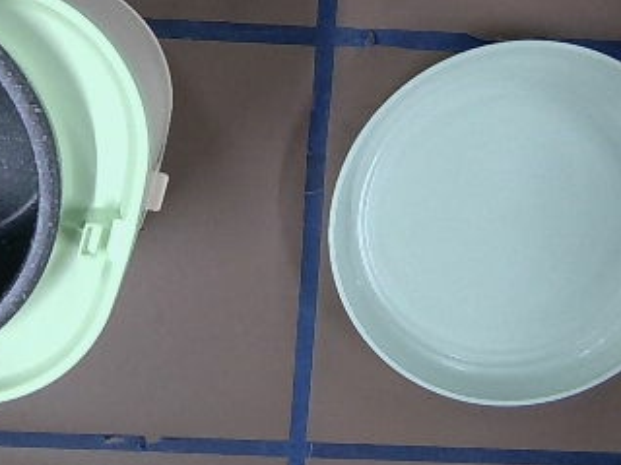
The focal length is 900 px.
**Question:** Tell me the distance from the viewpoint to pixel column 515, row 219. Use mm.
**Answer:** 491mm

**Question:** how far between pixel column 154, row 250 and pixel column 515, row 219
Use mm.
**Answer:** 198mm

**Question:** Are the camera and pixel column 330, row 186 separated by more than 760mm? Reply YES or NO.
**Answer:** NO

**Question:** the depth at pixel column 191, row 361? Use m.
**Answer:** 0.517m

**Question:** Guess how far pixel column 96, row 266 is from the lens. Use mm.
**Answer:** 320mm

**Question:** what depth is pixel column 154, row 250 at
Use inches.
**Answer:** 19.5in

